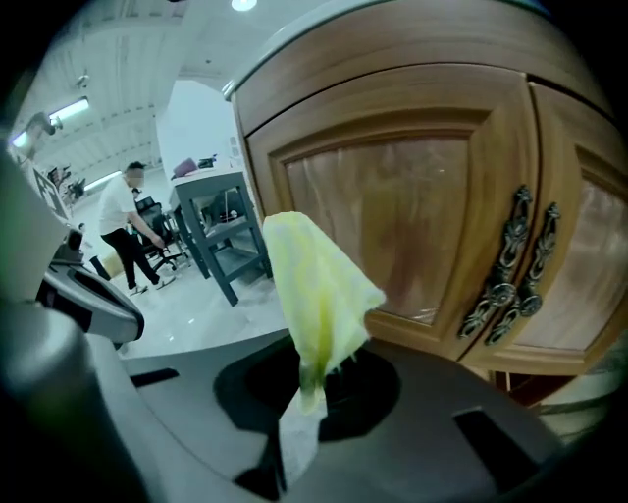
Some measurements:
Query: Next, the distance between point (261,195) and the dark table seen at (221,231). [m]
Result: 0.726 metres.
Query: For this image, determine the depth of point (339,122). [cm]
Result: 9.4 centimetres.
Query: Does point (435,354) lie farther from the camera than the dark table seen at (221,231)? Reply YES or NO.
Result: NO.
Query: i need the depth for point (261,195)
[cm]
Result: 18.8 centimetres.
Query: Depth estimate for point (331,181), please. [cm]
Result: 13.1 centimetres.
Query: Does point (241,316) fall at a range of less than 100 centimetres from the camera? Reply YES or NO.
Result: YES.
